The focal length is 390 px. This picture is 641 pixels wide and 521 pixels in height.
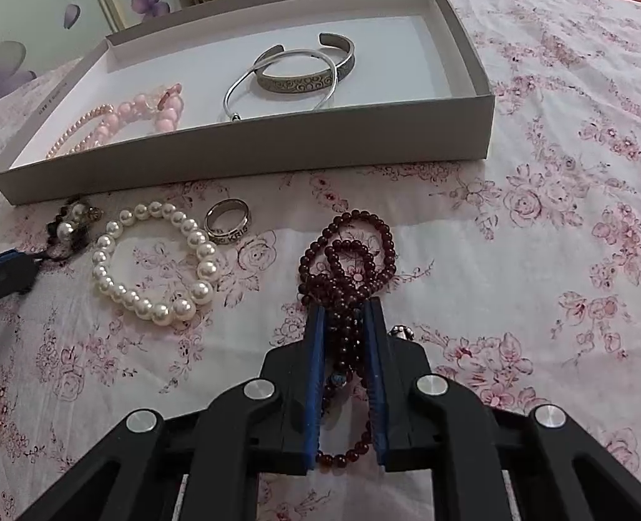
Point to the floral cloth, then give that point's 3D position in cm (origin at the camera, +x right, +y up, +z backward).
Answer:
(626, 200), at (13.7, 2.3, -13.1)

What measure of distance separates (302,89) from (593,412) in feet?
0.711

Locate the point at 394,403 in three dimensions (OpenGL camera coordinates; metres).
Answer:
(0.015, -0.031, -0.078)

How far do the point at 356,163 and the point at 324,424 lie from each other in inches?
4.32

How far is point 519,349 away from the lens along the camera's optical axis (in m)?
0.113

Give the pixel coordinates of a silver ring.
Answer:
[228,218]

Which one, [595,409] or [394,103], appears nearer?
[595,409]

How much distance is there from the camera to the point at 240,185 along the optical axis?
0.180m

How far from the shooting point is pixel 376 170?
0.168 m

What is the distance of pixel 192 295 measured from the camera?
0.145 metres

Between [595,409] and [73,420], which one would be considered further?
[73,420]

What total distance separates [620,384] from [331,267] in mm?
114

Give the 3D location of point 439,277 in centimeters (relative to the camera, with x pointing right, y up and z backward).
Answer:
(4.3, -0.7, -13.4)

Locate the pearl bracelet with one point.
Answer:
(155, 265)

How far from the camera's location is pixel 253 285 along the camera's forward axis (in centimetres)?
14.8

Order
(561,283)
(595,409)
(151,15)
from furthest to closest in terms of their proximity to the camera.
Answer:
(151,15)
(561,283)
(595,409)

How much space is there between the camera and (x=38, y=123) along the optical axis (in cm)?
24.4

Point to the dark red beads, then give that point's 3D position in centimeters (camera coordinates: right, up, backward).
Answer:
[349, 250], at (1.1, 0.4, -14.8)

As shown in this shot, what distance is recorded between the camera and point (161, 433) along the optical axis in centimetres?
6.9

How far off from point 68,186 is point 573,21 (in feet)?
1.321

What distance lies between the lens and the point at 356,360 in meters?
0.119
